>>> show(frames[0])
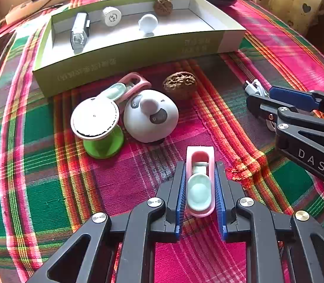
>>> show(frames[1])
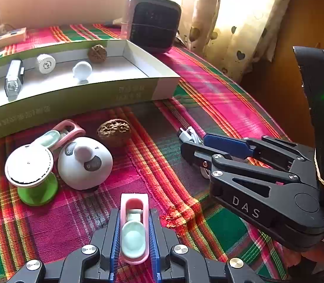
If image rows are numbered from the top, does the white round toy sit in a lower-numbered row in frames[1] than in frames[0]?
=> no
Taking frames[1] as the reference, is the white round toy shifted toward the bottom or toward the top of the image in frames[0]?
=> toward the top
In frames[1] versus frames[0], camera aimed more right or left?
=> right
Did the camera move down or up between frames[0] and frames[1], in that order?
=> up
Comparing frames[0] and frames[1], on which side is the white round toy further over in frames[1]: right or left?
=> left
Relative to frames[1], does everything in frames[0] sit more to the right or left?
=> right
